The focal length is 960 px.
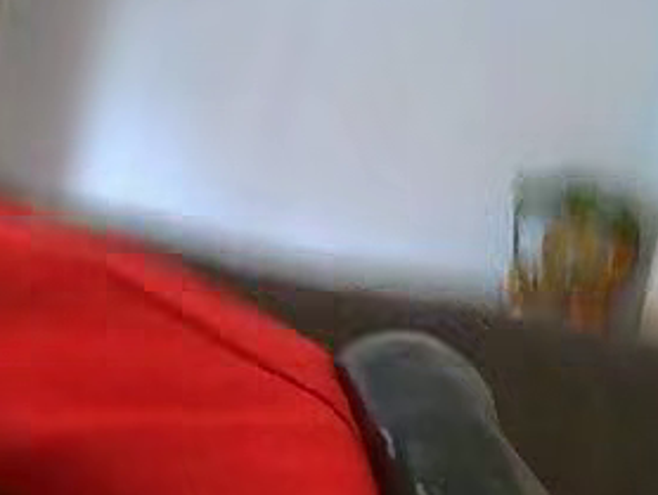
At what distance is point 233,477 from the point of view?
0.199 ft

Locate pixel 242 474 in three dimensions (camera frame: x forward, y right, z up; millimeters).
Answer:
(61, -6, -15)

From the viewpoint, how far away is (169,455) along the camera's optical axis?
6.2cm

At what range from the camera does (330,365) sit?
0.072m

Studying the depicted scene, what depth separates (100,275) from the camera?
0.067 m

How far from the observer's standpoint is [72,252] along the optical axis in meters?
0.068

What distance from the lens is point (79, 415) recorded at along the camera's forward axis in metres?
0.065

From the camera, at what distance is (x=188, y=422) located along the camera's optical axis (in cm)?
6.3

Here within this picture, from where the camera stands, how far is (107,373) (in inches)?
2.57

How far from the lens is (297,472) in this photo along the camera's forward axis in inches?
2.42
